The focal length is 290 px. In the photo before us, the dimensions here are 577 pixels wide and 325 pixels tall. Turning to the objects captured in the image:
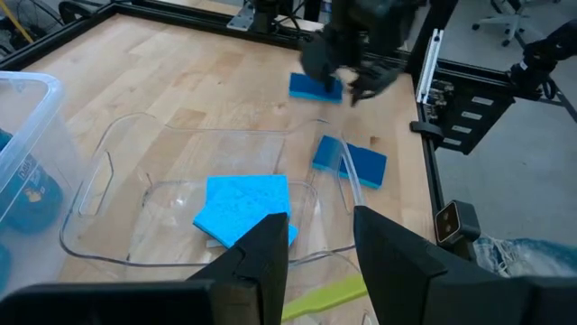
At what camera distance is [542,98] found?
65.4 cm

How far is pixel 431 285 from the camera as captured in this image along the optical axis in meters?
0.057

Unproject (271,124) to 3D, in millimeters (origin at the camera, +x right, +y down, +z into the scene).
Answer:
(-32, -70, 497)

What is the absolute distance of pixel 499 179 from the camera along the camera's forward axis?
1717 millimetres

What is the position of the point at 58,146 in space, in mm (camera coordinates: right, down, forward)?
(-250, -20, 311)

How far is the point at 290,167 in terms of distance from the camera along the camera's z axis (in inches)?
17.19

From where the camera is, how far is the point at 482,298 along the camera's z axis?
43 mm

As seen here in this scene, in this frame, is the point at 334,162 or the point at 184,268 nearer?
the point at 184,268

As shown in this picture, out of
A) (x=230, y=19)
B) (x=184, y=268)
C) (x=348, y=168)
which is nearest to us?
(x=184, y=268)

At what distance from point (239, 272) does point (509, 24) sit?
13.727 ft

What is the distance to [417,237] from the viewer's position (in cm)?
7.7

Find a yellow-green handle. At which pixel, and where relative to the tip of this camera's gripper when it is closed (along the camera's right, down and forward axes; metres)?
[329,296], offset (0.020, 0.082, 0.115)

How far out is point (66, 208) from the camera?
352 mm

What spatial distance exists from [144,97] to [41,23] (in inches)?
56.57

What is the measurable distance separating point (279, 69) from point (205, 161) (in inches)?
11.14

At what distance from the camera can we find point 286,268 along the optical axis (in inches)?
3.77

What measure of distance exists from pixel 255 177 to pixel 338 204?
0.395ft
